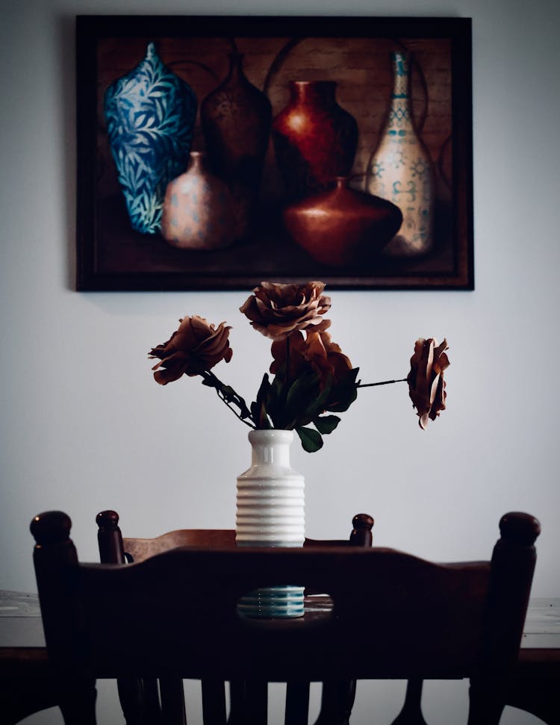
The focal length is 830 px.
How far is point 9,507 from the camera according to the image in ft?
6.64

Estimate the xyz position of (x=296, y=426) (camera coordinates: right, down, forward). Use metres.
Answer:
(0.02, 0.09, 1.14)

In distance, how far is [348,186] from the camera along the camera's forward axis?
6.84ft

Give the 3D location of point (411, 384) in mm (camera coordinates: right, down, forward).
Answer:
(179, 31, 1137)

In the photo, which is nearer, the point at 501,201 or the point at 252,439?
the point at 252,439

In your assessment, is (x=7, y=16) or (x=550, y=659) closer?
(x=550, y=659)

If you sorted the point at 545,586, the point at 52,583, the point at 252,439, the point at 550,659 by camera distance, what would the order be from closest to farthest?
the point at 52,583, the point at 550,659, the point at 252,439, the point at 545,586

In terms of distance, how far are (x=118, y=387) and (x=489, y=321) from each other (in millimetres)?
934

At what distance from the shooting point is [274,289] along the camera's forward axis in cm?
106

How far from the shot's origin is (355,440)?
2039 millimetres

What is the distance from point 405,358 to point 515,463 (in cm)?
37

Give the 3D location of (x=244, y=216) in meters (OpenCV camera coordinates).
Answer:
(-0.09, -0.36, 2.08)

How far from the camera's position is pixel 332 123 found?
2.10 meters

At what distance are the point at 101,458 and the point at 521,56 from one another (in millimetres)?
1464

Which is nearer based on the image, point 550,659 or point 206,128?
point 550,659

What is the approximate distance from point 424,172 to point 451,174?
7 centimetres

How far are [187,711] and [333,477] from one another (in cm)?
64

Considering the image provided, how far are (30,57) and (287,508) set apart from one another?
158 centimetres

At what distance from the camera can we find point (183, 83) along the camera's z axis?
2.10 metres

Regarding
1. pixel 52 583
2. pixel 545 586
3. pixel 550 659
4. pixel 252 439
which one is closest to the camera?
pixel 52 583

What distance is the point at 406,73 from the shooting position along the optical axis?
2.11 m

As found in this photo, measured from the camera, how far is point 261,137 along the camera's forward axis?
2.10 meters

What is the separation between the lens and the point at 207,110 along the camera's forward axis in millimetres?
2100
